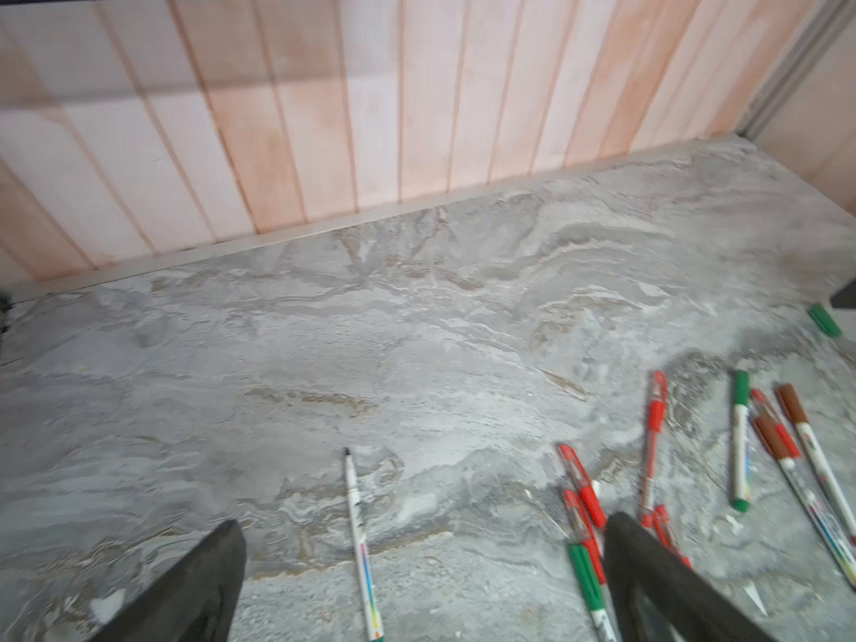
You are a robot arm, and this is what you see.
Which way should I jog the tool to line it up with the marker at (362, 548), left or right?
=> left
How much more must the gripper move forward for its fingers to be level with the marker at (362, 548)?
=> ~11.2 cm
How far above or below the gripper's pointing line is the marker at (362, 548) in the wrist camera image?
=> 17.7 cm down
